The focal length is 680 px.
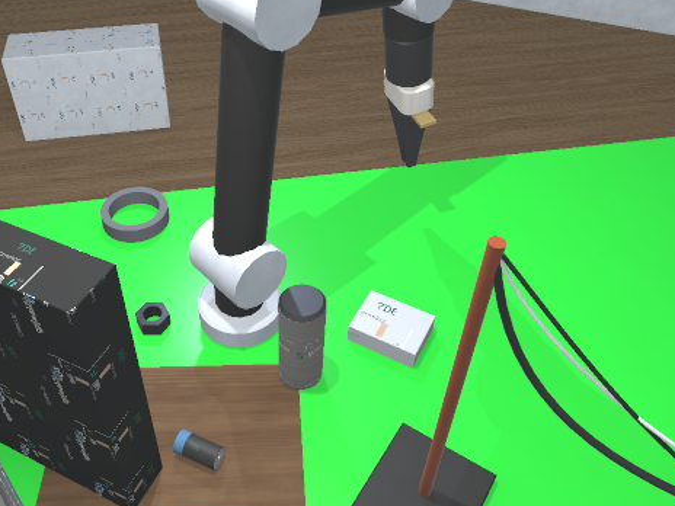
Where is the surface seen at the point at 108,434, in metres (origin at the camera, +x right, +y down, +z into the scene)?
(-0.202, 0.159, 0.594)

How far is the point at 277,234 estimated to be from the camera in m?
1.01

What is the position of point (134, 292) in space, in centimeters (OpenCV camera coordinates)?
(-27.7, 5.5, 91.1)

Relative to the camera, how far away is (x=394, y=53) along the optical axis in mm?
833

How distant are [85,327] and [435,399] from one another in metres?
0.46

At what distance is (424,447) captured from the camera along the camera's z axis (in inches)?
30.06

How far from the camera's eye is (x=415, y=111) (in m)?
0.89

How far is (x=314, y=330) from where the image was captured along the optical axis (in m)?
0.74

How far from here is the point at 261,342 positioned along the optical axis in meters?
0.86

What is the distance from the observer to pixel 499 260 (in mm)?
482

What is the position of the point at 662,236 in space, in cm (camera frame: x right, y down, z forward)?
(47.8, -2.7, 105.3)

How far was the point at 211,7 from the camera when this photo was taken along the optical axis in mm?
609

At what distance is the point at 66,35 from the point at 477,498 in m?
2.36

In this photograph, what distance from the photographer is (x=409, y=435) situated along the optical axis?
2.534 feet
